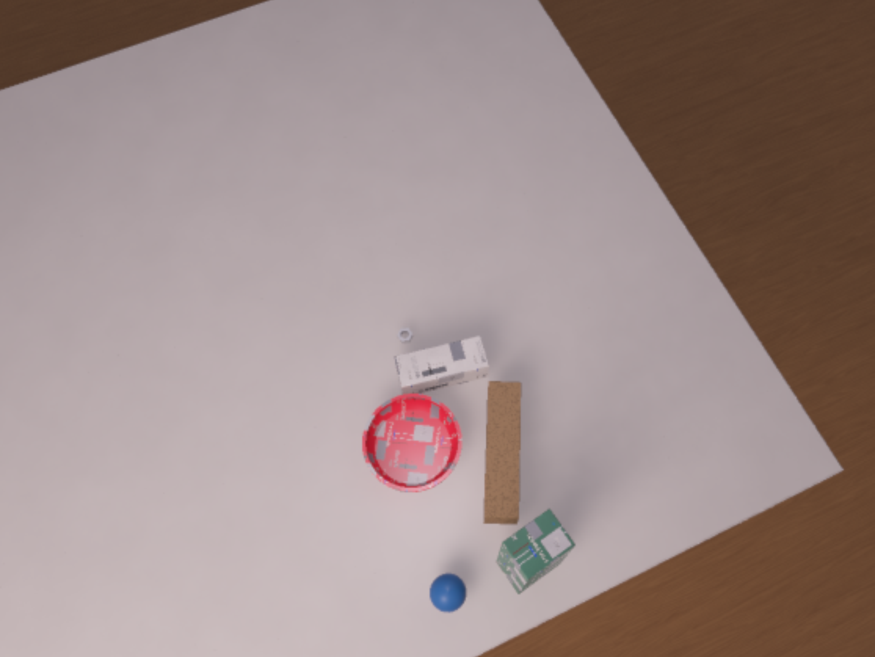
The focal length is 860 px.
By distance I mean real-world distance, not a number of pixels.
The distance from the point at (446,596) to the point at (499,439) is 17.5 cm.
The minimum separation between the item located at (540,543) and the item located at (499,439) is 1.9 cm.
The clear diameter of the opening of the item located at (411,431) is 10.4 cm.
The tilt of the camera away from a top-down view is 23 deg.
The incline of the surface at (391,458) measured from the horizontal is 0 deg.
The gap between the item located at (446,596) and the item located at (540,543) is 4.2 cm.
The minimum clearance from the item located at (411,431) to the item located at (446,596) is 9.1 cm.
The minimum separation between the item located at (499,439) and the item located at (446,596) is 6.5 cm.
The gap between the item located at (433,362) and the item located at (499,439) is 1.7 cm.
